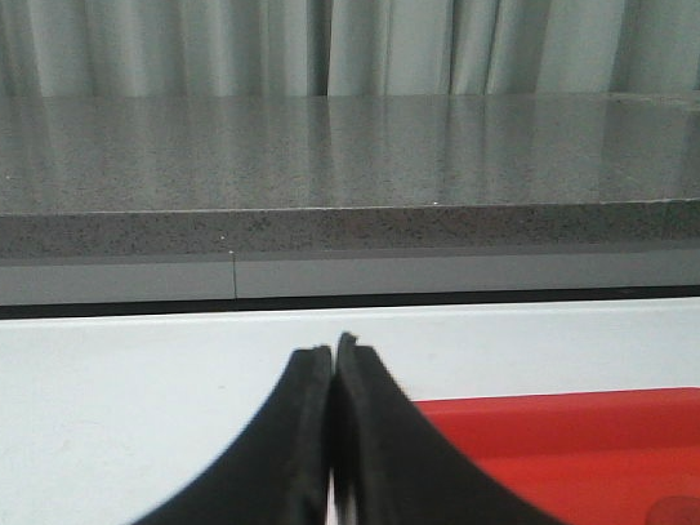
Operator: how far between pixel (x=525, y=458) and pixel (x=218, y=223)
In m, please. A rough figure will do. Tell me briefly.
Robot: Estimated: 0.30m.
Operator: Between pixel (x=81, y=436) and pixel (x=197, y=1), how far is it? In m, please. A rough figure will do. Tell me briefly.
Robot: roughly 0.83m
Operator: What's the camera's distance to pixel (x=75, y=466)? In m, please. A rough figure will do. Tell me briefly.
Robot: Close to 0.39m.
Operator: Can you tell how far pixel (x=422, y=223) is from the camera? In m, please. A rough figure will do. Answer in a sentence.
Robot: It's 0.54m away.
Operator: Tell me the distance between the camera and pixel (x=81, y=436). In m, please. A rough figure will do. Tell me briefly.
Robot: 0.41m, roughly.
